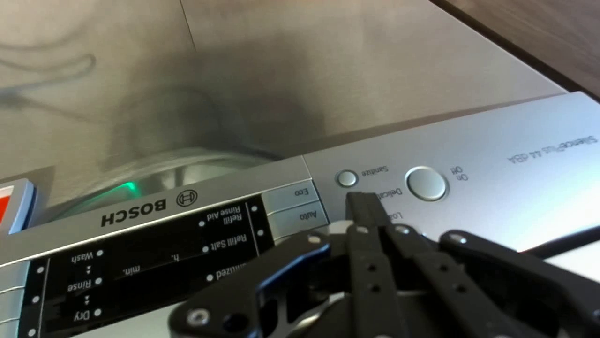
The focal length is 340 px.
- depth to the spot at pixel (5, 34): 56.6 centimetres
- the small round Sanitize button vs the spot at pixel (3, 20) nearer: the small round Sanitize button
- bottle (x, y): not in the image
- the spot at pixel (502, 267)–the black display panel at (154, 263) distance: 15.0 centimetres
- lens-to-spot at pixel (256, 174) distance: 19.8 centimetres
